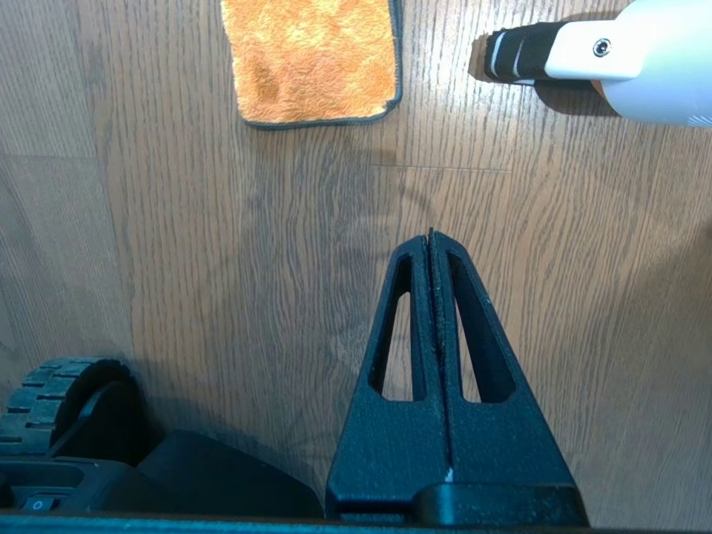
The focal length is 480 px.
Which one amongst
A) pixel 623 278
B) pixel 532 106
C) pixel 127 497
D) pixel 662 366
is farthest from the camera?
pixel 662 366

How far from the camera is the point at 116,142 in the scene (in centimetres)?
44.3

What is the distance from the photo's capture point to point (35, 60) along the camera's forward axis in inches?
16.69

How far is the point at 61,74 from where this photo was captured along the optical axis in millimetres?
426

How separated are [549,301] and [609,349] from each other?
9.1 cm

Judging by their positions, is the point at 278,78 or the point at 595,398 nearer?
the point at 278,78

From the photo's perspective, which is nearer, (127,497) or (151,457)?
(127,497)

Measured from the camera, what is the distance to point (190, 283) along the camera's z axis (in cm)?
48.8

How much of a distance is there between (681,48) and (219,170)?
1.193 ft

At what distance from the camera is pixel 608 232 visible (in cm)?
43.1

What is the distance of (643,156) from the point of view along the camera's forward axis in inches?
15.94

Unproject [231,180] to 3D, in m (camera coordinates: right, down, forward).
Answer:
(-0.115, -0.080, 0.445)

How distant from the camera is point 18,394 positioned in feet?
1.417

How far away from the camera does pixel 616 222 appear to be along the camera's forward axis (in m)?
0.427

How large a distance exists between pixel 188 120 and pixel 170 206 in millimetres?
83

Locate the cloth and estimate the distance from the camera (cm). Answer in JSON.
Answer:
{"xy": [314, 58], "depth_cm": 39.5}

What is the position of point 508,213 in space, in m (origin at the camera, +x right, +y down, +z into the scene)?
(0.140, -0.049, 0.432)

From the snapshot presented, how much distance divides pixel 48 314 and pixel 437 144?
0.440 meters
